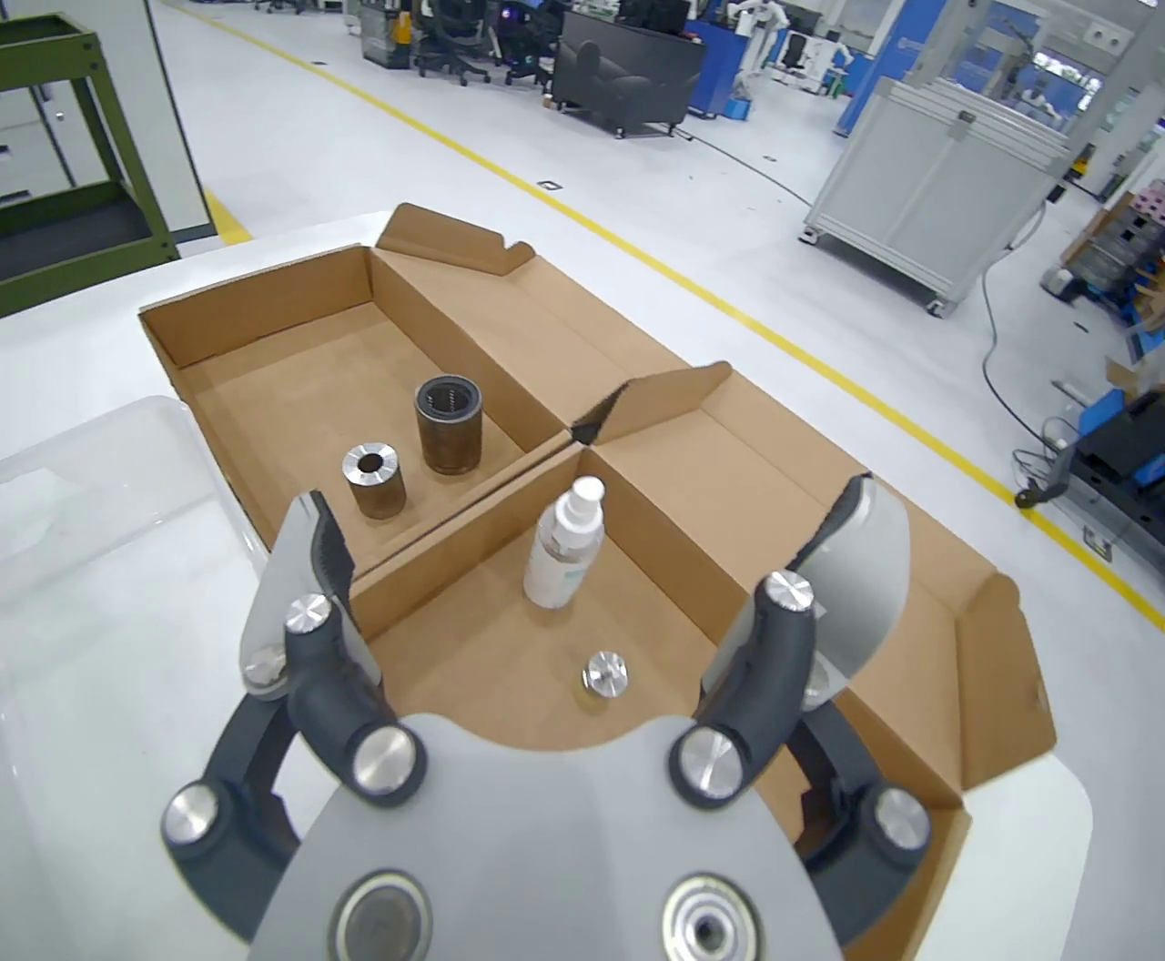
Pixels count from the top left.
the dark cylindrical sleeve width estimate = 1.9 inches
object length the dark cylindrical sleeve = 3.3 inches
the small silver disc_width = 1.1 inches
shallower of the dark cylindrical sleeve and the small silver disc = The small silver disc
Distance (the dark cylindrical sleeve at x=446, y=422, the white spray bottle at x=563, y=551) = 5.4 inches
